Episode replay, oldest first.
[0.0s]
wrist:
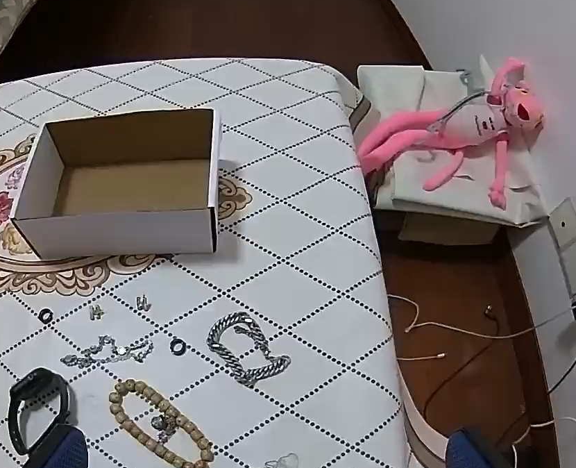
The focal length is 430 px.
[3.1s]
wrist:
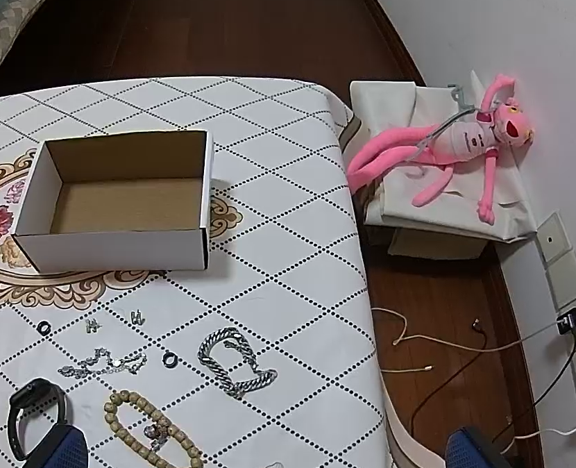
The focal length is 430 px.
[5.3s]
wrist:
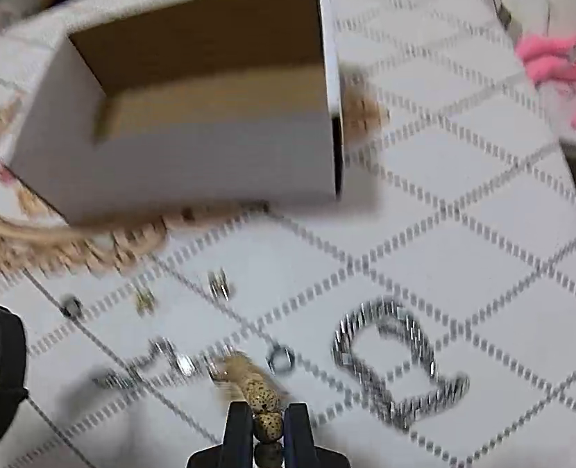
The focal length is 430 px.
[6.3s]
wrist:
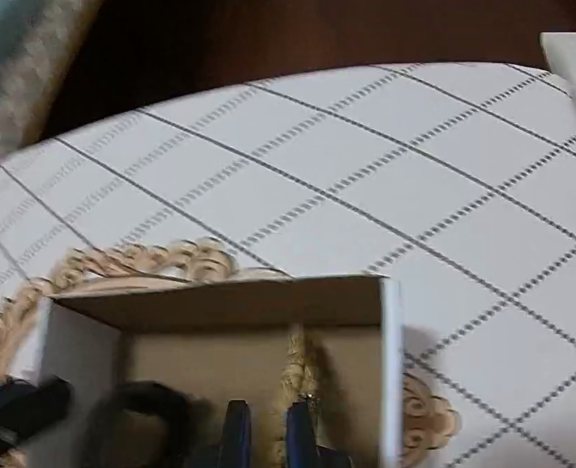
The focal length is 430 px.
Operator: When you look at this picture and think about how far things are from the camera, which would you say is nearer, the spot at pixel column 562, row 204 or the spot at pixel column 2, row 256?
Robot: the spot at pixel column 562, row 204
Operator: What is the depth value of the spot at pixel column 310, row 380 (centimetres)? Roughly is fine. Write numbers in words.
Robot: twenty-one centimetres
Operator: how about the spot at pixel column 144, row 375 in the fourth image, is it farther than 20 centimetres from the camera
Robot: yes
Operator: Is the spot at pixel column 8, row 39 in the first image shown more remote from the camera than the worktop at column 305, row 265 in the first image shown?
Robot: yes
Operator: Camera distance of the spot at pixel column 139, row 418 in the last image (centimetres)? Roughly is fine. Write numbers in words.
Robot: twenty-three centimetres
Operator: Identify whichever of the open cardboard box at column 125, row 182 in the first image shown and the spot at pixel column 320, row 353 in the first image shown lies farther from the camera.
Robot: the open cardboard box at column 125, row 182 in the first image shown
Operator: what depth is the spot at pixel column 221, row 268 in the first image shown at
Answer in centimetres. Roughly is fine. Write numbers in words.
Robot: thirty-eight centimetres
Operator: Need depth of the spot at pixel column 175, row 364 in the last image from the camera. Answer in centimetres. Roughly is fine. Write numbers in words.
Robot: twenty-four centimetres
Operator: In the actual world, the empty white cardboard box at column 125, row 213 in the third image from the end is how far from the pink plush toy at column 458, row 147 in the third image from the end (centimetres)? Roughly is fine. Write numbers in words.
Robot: sixty-nine centimetres
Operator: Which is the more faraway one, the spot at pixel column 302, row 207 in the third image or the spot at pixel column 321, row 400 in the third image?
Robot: the spot at pixel column 302, row 207 in the third image
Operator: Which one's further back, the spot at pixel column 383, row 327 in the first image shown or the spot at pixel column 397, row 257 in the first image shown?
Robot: the spot at pixel column 397, row 257 in the first image shown
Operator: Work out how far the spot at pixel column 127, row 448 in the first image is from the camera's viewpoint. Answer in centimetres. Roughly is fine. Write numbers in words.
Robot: twenty-eight centimetres
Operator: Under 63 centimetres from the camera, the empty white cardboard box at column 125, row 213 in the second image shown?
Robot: yes
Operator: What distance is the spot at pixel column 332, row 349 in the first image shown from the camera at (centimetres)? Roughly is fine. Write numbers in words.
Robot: thirty-five centimetres
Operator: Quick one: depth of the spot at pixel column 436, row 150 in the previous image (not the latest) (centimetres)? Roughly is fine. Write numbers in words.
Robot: twenty-four centimetres
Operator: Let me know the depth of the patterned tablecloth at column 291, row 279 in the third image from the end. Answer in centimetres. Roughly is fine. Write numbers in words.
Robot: forty centimetres
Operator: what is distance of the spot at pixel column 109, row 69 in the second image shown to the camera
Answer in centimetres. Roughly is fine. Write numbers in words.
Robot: one hundred twenty-three centimetres
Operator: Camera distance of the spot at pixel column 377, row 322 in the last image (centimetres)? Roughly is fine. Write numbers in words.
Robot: twenty-one centimetres
